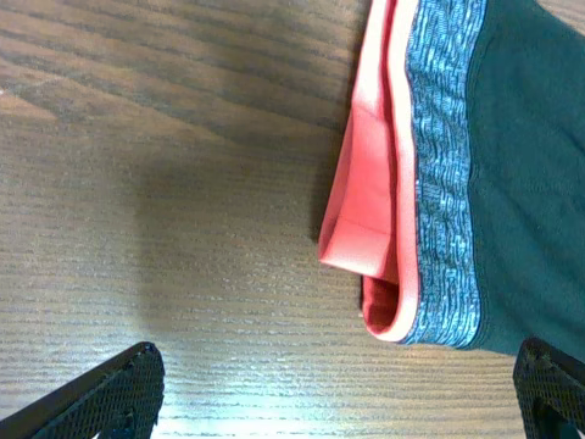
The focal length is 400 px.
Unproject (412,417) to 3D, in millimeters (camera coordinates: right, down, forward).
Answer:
(63, 103, 200)

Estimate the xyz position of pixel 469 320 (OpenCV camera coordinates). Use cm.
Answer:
(8.2, 4.7, 17.6)

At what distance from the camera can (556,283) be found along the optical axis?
214 mm

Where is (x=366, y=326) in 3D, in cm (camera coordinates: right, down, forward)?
(3.8, 5.4, 19.9)

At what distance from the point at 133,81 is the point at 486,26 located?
18.6 cm

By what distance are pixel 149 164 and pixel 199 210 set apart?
0.101ft

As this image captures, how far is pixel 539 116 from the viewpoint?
22.5 cm

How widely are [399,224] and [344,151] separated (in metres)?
0.05

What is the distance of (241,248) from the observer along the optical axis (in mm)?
193

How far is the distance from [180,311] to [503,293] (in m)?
0.17

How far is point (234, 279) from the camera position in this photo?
0.19 meters

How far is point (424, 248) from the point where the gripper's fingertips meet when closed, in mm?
97

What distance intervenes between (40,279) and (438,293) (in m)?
0.17

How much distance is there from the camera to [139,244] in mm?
185

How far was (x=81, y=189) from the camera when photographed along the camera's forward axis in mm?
183

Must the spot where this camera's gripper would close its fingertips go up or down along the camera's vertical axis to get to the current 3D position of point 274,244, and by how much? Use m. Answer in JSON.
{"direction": "up", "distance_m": 0.022}

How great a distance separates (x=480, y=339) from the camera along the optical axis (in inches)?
7.12

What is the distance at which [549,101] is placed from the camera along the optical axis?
22.5 centimetres

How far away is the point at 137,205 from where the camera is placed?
7.35 inches

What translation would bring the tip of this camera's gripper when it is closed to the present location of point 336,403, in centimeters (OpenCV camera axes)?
(1.4, 5.7, 9.9)

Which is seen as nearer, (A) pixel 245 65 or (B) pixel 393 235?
(B) pixel 393 235

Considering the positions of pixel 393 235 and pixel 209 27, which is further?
pixel 209 27

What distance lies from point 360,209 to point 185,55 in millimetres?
114

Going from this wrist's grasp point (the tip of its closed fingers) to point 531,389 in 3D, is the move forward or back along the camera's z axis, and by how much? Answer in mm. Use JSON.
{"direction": "back", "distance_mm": 22}

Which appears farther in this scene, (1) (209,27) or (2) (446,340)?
(1) (209,27)
